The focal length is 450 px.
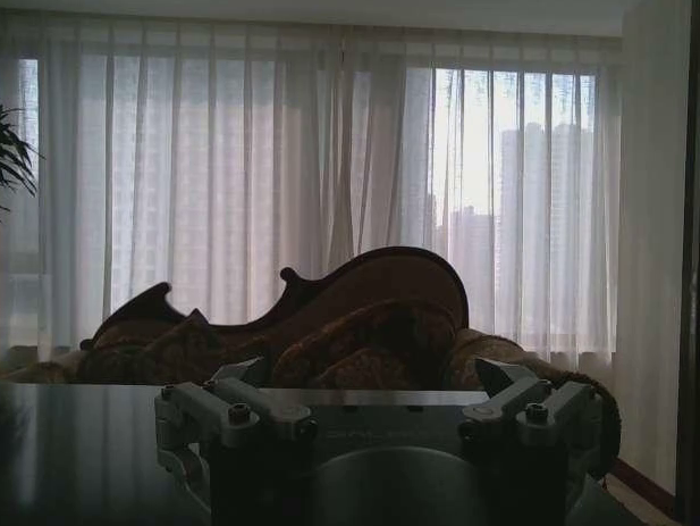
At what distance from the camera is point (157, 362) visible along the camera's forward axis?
5.229 ft

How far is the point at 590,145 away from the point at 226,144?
220.2 cm

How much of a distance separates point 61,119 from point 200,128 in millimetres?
803

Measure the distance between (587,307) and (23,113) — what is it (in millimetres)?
3536

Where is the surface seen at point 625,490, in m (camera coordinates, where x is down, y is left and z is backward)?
(1.039, -1.261, -2.009)

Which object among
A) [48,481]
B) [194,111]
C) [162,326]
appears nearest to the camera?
[48,481]

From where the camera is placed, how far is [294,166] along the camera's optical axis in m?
2.60

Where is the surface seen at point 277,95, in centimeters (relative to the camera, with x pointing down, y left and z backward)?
(-97.7, 42.4, -259.4)

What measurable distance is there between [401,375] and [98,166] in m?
2.13

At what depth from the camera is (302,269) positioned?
8.564ft

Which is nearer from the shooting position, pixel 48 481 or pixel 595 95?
pixel 48 481

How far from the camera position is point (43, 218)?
2547 millimetres

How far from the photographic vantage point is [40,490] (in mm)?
405

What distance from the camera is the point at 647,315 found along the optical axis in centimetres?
197.6

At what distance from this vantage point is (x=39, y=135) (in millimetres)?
2544

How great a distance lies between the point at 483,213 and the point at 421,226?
1.279ft

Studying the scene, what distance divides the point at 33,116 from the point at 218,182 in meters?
1.13

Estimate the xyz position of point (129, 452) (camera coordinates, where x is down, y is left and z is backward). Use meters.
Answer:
(0.209, 0.242, -0.484)

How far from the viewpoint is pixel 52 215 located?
2.55m

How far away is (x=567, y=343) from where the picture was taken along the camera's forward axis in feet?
8.90

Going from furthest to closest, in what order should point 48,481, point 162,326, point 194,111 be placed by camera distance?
point 194,111, point 162,326, point 48,481

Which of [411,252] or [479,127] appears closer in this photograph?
[411,252]

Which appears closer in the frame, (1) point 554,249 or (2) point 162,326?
(2) point 162,326
